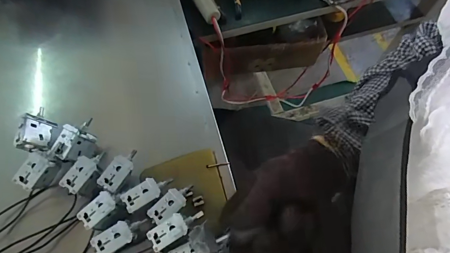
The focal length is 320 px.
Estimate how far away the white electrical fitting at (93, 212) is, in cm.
34.4
